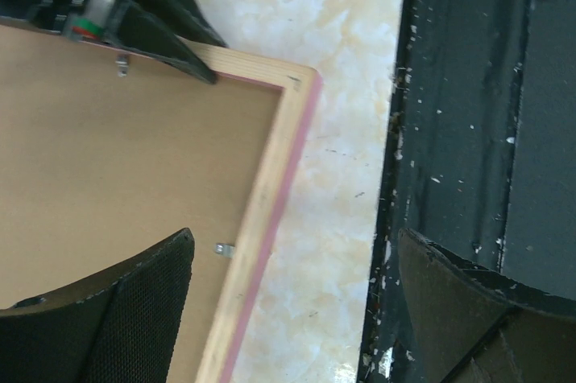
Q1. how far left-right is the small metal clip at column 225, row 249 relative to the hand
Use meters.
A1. left: 0.046m

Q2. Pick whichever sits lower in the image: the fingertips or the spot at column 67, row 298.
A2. the spot at column 67, row 298

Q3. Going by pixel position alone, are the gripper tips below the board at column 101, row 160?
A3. yes

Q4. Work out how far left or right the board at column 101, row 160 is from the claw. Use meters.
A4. left: 0.147m

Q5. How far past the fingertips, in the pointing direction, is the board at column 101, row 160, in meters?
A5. about 0.105m

